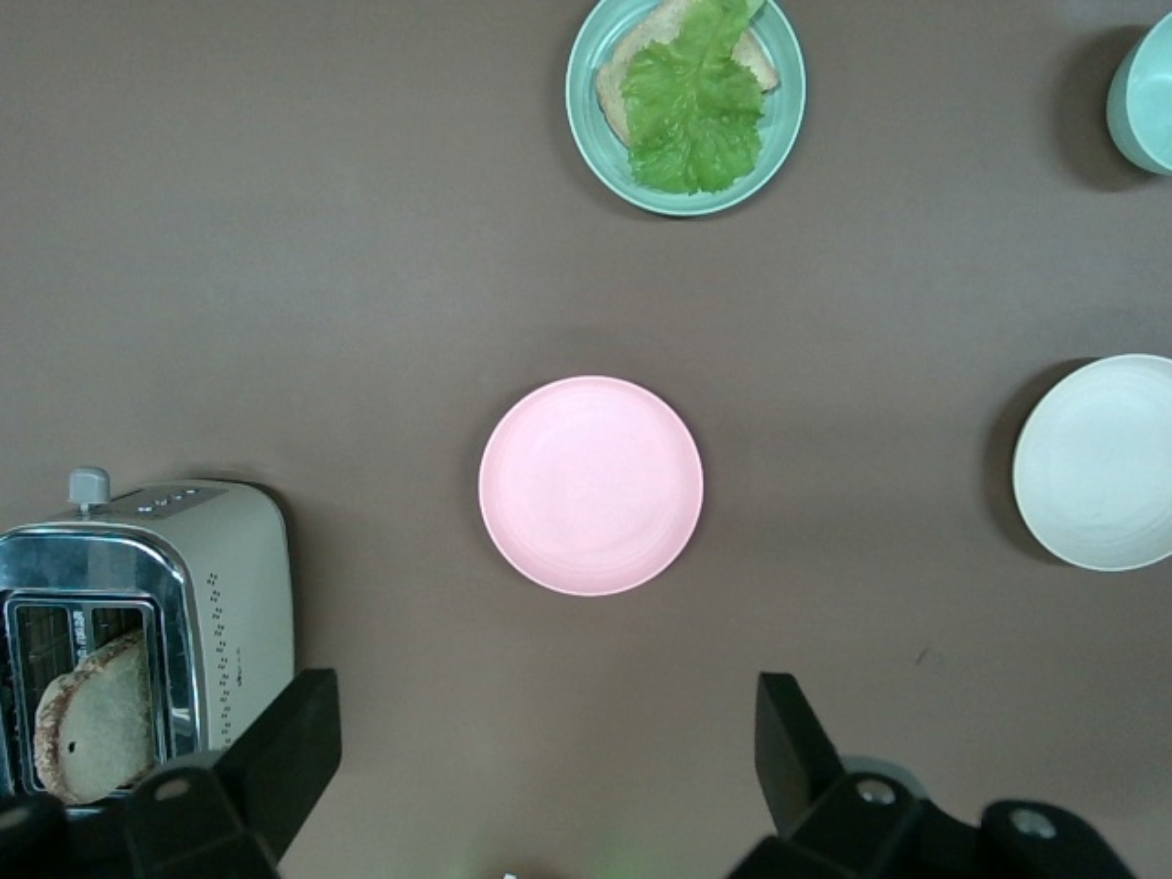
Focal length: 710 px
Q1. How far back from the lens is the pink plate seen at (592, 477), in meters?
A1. Maybe 0.646 m.

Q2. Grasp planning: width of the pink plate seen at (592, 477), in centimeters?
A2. Best guess: 19.7 cm.

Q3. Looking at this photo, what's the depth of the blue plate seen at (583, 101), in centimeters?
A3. That's 58.7 cm.

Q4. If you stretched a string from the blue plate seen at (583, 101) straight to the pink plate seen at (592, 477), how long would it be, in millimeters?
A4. Approximately 320 mm.

